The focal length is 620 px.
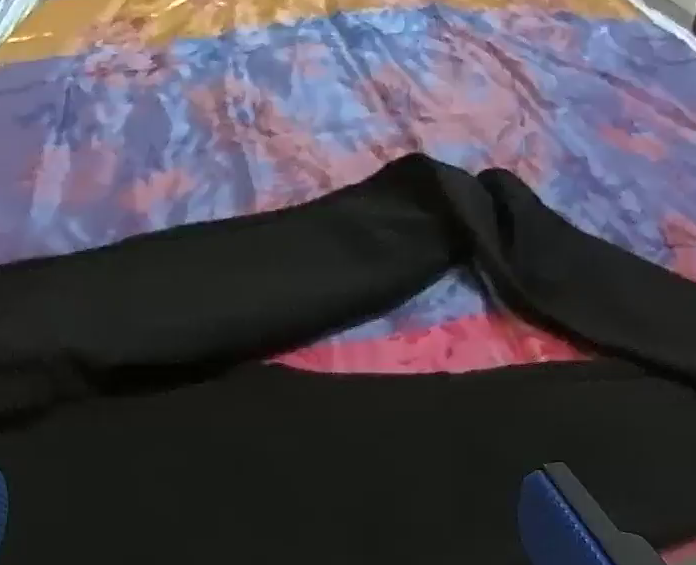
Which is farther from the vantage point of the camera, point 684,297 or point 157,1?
point 157,1

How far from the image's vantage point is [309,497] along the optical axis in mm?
383

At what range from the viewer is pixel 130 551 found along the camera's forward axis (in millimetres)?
348

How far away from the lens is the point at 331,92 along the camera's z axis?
0.778m

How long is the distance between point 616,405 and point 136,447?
14.07 inches

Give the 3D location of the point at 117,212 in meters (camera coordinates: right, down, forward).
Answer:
(-0.243, -0.075, 0.614)

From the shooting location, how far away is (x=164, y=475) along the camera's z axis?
1.283ft

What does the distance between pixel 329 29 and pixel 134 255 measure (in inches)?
22.36

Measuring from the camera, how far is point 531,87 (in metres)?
0.780

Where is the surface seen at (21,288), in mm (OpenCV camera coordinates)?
(-307, 5, 521)

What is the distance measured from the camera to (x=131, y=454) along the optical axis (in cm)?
40.2

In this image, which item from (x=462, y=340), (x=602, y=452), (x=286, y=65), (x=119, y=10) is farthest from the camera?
(x=119, y=10)

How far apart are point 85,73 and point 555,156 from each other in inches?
27.35

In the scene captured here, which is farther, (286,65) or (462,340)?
(286,65)

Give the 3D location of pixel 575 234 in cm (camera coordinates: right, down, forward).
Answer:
(22.3, -4.6, 56.7)

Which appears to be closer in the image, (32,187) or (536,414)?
(536,414)

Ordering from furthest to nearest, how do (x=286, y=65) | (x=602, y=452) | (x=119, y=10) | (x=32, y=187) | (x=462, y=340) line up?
1. (x=119, y=10)
2. (x=286, y=65)
3. (x=32, y=187)
4. (x=462, y=340)
5. (x=602, y=452)

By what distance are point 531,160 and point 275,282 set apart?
1.113 feet

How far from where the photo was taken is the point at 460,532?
0.362 meters

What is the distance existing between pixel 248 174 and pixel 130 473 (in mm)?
368

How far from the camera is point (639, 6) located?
3.545 feet

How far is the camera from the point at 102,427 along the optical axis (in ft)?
1.368

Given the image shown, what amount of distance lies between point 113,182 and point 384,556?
50.3 centimetres
